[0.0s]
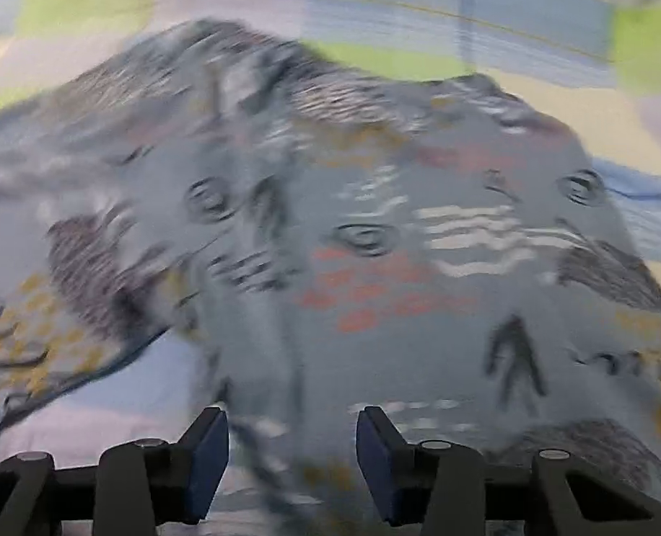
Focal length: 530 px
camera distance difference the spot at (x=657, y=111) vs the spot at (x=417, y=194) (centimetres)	12.1
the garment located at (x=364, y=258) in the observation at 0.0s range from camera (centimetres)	26.4
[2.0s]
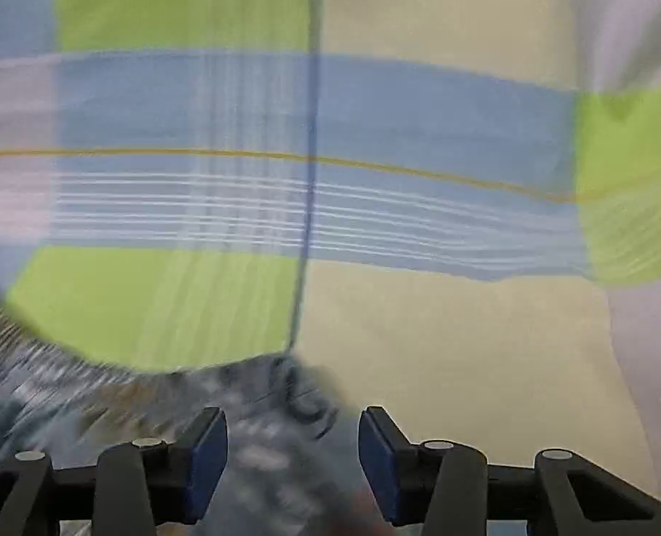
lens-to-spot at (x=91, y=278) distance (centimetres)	27.3
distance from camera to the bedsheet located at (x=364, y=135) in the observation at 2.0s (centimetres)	31.5
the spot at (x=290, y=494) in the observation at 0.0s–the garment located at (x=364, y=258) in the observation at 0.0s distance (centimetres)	11.9
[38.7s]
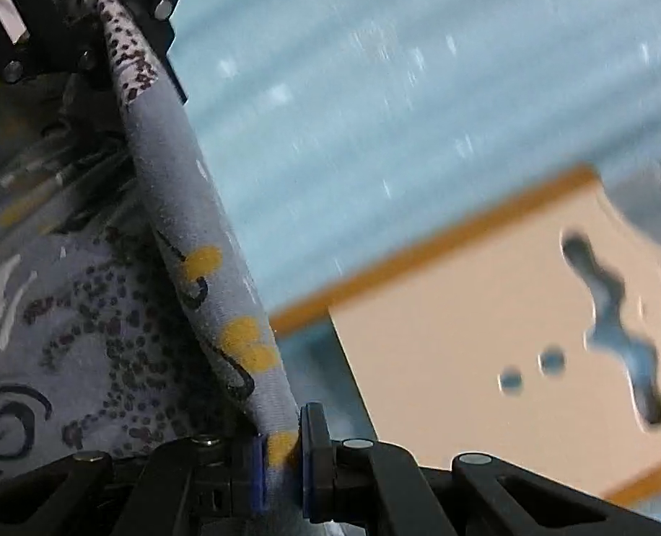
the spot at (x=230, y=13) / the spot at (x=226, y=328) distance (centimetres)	66.1
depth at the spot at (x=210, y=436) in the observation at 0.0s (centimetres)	10.7
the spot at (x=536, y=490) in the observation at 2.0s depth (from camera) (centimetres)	8.0
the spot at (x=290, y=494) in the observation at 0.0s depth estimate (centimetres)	19.8
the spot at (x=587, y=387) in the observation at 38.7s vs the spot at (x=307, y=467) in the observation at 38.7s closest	spot at (x=307, y=467) in the observation at 38.7s
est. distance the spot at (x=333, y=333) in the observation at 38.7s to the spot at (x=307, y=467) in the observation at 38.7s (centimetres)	58.3
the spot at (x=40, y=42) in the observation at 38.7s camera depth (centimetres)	12.8
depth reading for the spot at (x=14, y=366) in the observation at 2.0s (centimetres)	19.4
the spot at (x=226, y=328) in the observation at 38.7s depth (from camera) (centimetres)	11.4
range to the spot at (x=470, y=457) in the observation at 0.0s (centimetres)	9.1
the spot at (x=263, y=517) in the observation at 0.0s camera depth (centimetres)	19.5
